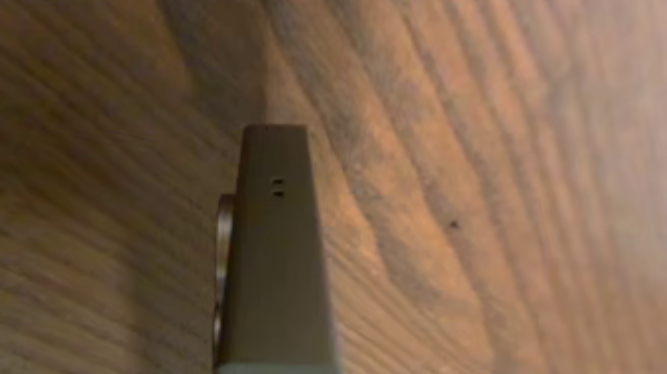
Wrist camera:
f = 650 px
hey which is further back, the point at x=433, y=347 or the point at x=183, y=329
the point at x=433, y=347
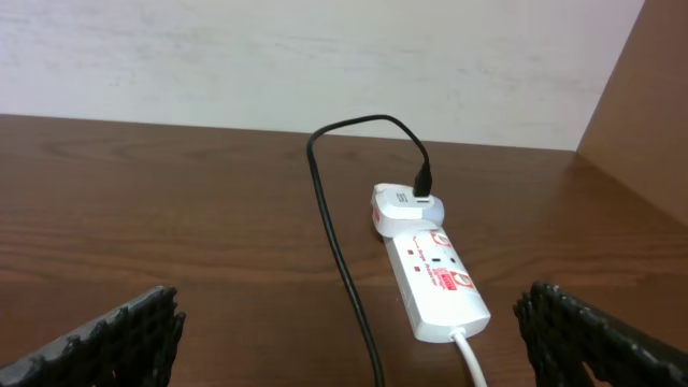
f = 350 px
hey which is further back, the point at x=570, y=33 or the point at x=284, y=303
the point at x=570, y=33
